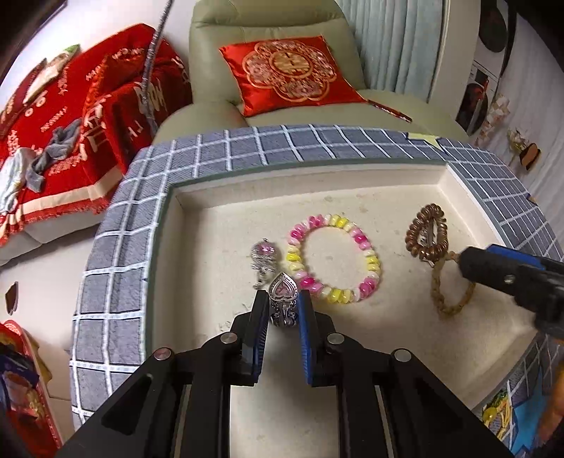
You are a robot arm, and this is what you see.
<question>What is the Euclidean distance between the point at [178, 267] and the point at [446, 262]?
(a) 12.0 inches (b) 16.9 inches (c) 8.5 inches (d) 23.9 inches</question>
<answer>c</answer>
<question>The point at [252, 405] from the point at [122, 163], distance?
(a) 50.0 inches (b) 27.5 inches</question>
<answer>b</answer>
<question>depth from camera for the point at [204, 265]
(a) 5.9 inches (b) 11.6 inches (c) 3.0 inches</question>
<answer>a</answer>
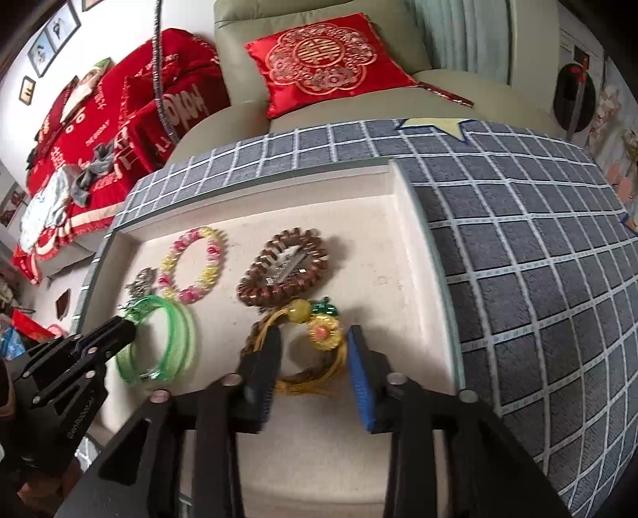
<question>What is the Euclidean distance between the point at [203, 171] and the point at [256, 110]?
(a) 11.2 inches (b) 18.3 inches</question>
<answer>b</answer>
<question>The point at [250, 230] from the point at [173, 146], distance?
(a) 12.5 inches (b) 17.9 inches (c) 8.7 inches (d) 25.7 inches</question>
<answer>d</answer>
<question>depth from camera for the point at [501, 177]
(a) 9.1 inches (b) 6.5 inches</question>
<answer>b</answer>
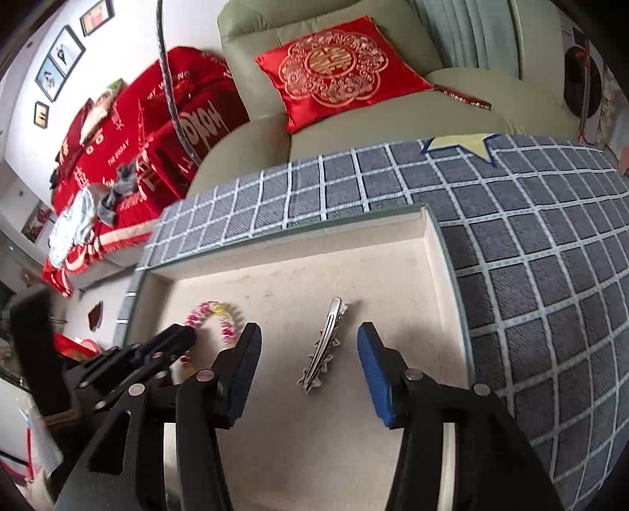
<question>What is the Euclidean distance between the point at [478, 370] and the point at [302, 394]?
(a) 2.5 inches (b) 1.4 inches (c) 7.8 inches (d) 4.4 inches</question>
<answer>d</answer>
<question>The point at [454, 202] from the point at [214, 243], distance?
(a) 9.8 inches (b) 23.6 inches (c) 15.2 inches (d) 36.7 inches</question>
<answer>a</answer>
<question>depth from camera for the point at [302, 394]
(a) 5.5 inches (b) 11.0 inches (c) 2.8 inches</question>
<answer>a</answer>
